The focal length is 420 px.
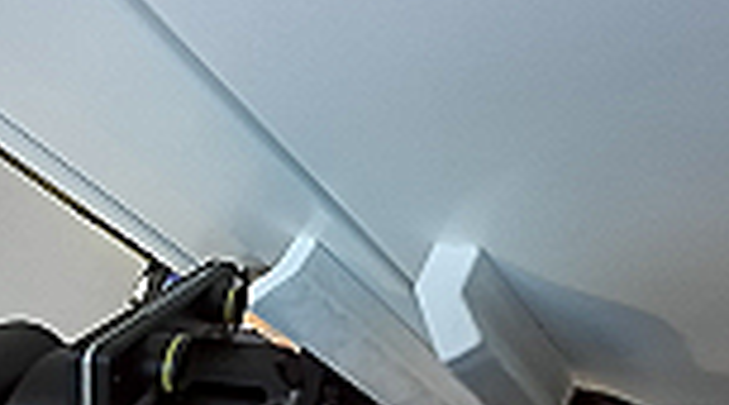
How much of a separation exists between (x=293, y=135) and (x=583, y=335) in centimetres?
9.0

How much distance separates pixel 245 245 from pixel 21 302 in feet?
6.549

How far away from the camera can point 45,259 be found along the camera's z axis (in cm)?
172.5

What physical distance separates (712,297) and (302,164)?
9.0cm

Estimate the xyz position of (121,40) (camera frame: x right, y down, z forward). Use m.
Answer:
(-0.061, -0.041, 0.105)

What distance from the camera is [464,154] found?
0.251ft

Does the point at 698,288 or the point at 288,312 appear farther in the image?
the point at 288,312

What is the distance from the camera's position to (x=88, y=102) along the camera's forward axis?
16.2 cm

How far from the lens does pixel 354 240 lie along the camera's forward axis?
12.9 cm

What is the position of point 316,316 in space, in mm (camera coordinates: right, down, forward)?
(-17, 42, 151)

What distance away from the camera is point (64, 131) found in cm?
22.4

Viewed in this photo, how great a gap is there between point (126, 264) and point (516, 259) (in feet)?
7.128

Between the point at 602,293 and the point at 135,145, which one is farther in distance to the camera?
the point at 135,145

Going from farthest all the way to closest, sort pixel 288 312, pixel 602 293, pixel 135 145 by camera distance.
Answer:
pixel 135 145 > pixel 288 312 > pixel 602 293

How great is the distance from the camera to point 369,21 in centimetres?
6.3

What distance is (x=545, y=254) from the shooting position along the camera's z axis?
0.088m

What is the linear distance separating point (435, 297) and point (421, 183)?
0.027 metres

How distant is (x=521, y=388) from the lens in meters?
0.091

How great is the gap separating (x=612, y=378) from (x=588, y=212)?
77 mm

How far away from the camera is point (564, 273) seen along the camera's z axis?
0.090m

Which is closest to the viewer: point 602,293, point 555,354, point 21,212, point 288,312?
point 602,293

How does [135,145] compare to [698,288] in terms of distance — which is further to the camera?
[135,145]

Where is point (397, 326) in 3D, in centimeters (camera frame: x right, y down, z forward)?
(1.3, 5.0, 16.6)
